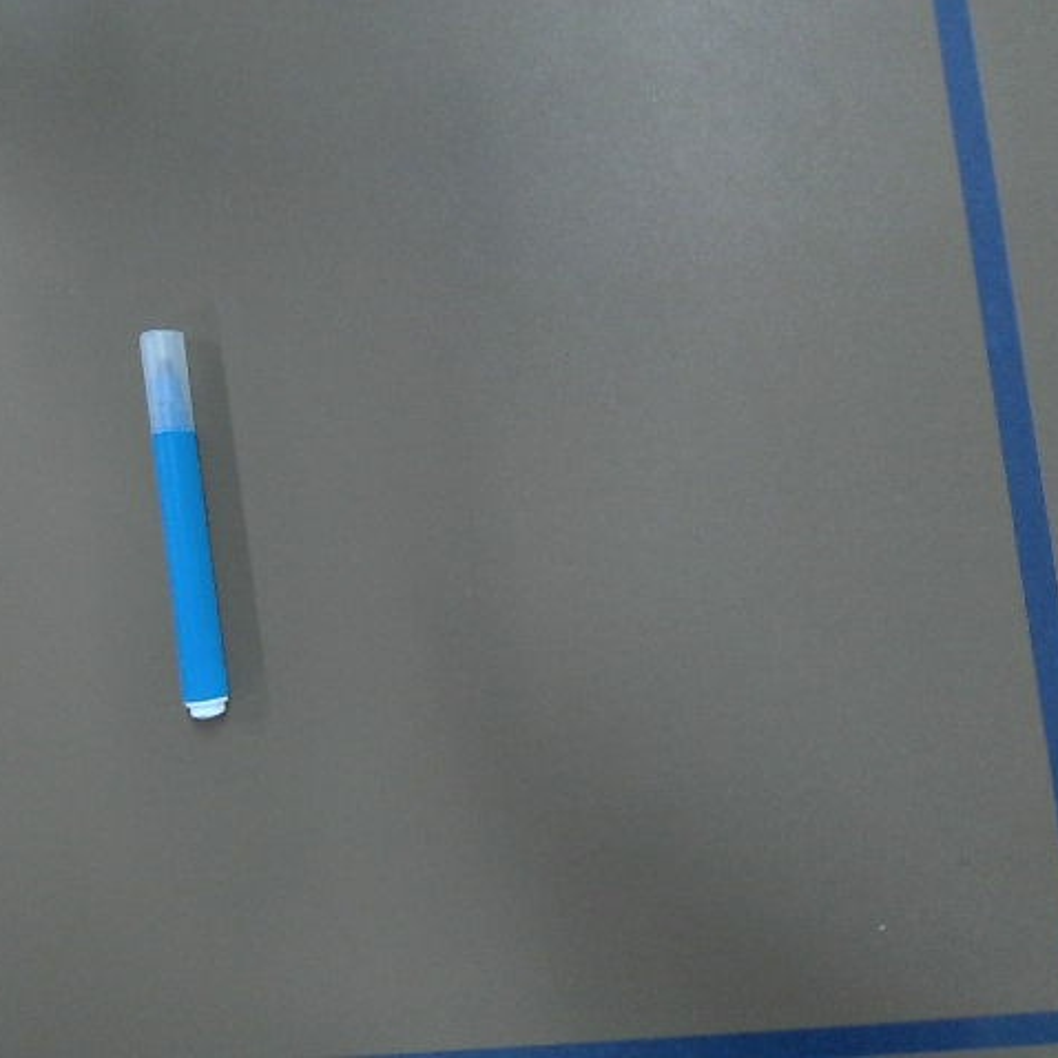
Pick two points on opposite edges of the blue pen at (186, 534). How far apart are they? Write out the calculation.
Real size ≈ 13.4 cm
Endpoints: (161, 331), (209, 718)
Size in the image = sqrt((209 - 161)^2 + (718 - 331)^2) = 390 px
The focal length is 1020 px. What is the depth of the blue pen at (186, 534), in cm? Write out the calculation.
Distance = focal length * real size / size in the image = 1020 * 13.4 / 390 = 35.0 cm
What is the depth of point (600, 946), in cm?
33.3
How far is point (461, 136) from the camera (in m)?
0.348
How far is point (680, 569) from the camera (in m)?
0.332
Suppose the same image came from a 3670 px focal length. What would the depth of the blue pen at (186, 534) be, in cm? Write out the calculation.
Distance = focal length * real size / size in the image = 3670 * 13.4 / 390 = 126.1 cm
